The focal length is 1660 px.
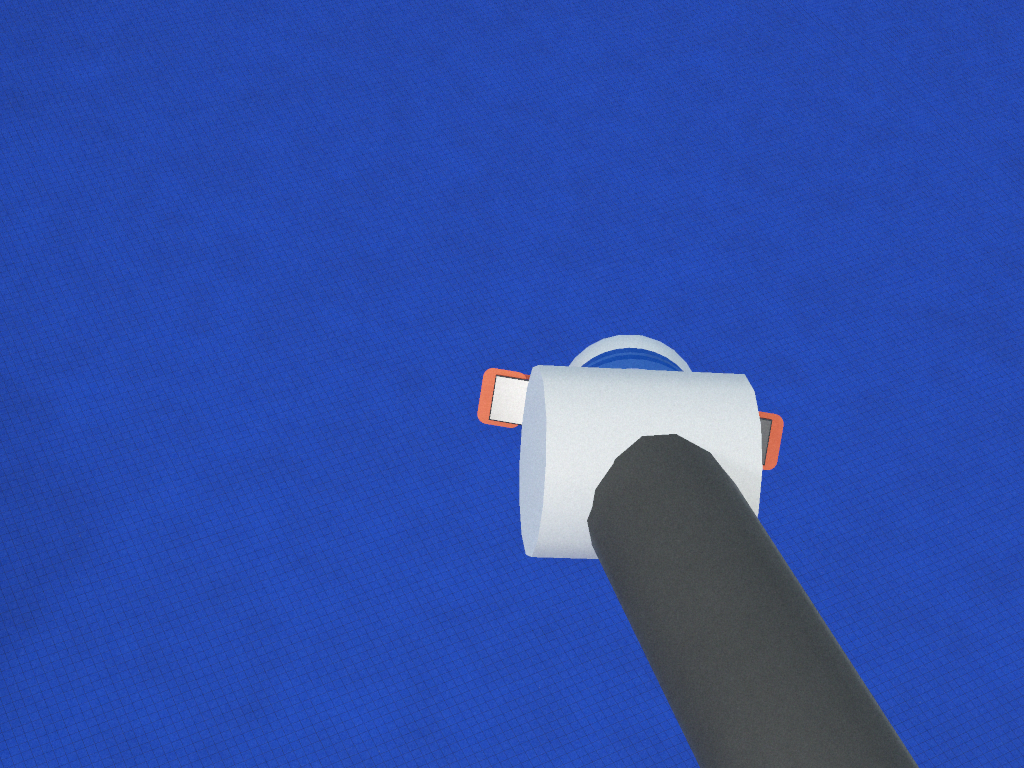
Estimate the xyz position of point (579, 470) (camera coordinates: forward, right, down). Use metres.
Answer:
(0.458, 0.019, 0.024)

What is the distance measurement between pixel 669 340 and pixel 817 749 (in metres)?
1.88

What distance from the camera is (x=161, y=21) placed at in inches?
100.45

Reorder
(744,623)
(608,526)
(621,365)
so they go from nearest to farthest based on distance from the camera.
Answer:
(744,623), (608,526), (621,365)

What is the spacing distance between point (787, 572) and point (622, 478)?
0.188 feet

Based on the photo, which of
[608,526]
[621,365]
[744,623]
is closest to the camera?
[744,623]

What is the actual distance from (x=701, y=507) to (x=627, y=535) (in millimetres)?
21

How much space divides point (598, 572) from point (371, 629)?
11.01 inches

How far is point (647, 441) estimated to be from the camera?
0.46m

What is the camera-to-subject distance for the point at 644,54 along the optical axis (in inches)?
104.05

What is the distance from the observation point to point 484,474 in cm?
203.3

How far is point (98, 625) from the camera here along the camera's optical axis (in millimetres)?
1826

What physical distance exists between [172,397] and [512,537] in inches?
18.06

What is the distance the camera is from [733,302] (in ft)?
7.51

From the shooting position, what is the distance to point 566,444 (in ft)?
1.50

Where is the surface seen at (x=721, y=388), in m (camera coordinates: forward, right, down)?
(0.475, 0.060, 0.001)

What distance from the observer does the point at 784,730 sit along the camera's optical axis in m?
0.36

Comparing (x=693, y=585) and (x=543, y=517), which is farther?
(x=543, y=517)

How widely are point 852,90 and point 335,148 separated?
842 millimetres

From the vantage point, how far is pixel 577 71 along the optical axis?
2.59m

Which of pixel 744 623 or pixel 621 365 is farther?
pixel 621 365

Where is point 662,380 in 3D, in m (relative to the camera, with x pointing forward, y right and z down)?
(0.477, 0.043, -0.001)
